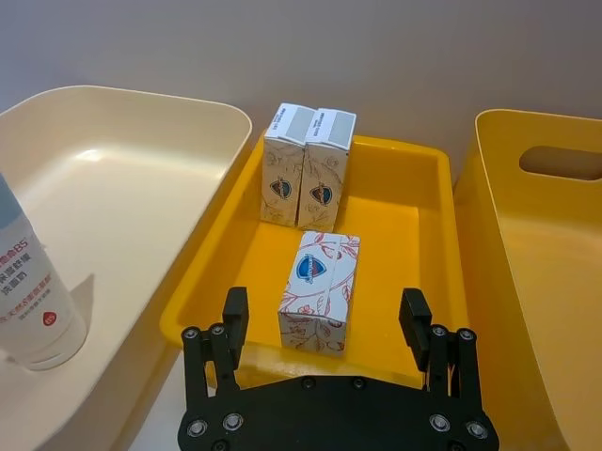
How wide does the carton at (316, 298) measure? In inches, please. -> 1.3
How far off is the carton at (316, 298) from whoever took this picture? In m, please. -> 0.189
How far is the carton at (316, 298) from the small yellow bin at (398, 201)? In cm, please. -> 23.0
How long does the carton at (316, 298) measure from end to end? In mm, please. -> 67
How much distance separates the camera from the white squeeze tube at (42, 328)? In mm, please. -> 237
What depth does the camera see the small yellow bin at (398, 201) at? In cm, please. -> 39.0
